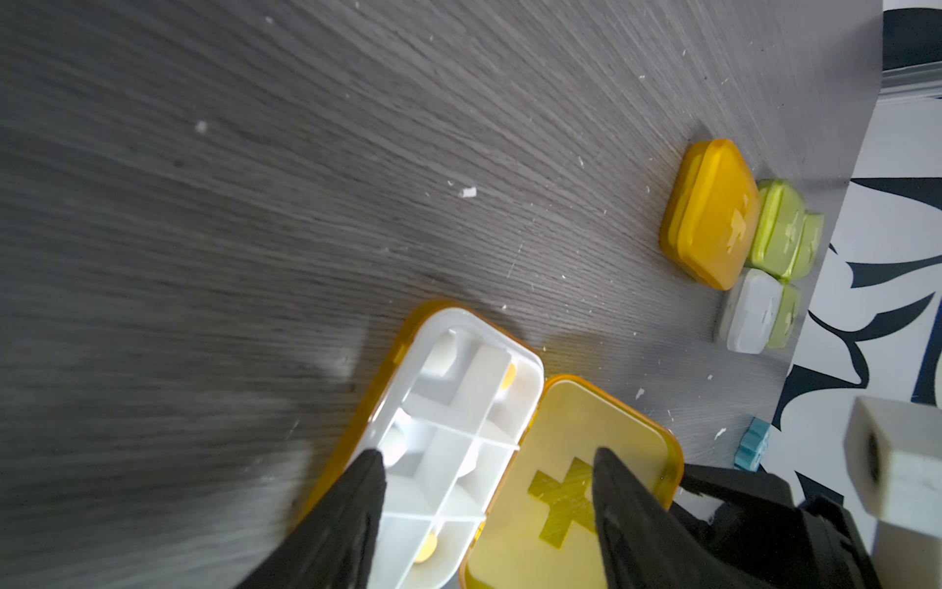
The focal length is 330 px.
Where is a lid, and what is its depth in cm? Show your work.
Pixel: (773, 250)
Endpoints: (771, 273), (784, 181)
Size in the image = √((784 - 771)² + (273 - 181)²) = 93 px
Real size ≈ 7.6 cm
Depth = focal length · real size / size in the image = 330 · 7.6 / 93 = 27.0 cm
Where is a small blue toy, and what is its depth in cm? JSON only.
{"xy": [753, 444], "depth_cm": 43.8}
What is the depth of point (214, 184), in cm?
7.5
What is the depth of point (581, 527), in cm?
13.6
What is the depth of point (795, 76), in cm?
29.0
